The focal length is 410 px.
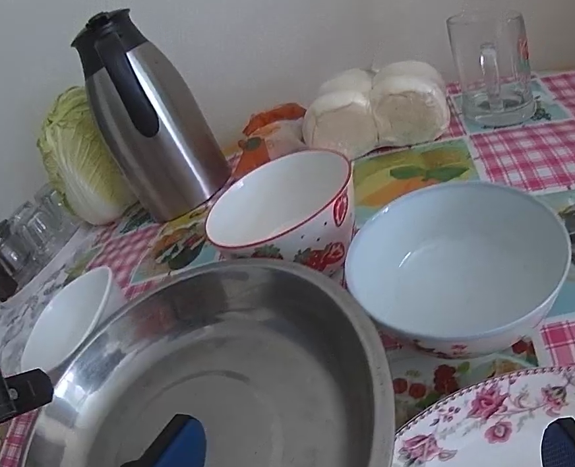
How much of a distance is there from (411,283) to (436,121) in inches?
8.81

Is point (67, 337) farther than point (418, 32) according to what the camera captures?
No

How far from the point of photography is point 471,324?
0.183 meters

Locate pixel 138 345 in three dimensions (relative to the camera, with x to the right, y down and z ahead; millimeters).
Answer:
(-105, 72, 260)

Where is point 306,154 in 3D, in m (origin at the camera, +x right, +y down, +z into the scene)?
(0.014, -0.064, 0.324)

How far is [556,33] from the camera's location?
0.452 metres

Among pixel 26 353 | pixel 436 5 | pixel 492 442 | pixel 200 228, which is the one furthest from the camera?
pixel 436 5

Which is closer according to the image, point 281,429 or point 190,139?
point 281,429

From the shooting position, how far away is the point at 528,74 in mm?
344

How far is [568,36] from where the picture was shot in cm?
44.8

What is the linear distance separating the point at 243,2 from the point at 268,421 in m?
0.554

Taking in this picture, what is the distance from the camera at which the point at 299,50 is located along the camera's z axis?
1.839 feet

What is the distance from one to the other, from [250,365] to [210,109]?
0.513m

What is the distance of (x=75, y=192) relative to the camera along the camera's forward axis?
21.36 inches

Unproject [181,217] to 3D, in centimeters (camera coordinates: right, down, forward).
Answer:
(-13.4, -2.2, 50.0)

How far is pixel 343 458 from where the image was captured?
0.151 meters

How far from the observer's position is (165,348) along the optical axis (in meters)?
0.258

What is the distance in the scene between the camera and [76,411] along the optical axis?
228 mm

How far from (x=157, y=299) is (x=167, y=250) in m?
0.188

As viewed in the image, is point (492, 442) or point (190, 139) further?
point (190, 139)

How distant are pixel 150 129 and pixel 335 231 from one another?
0.253 m

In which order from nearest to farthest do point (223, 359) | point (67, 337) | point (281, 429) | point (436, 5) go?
point (281, 429), point (223, 359), point (67, 337), point (436, 5)
